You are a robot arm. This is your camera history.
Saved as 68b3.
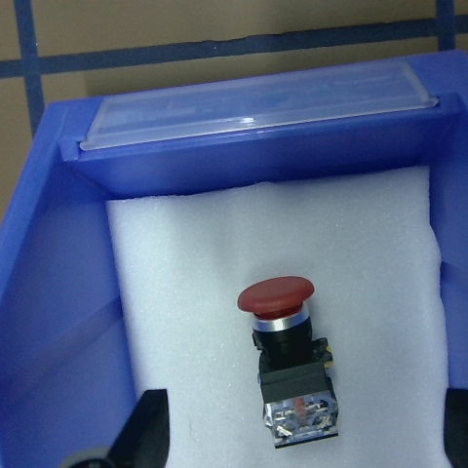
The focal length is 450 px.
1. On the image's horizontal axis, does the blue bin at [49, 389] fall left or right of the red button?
Left.
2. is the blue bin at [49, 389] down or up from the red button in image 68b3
Down.
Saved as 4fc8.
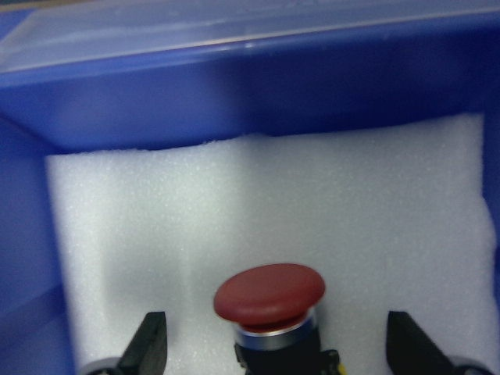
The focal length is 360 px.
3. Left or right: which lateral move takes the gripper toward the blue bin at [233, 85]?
Left.
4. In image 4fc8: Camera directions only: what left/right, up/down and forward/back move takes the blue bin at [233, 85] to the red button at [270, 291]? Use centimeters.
Right: 1.2 cm; down: 6.6 cm; back: 0.0 cm.
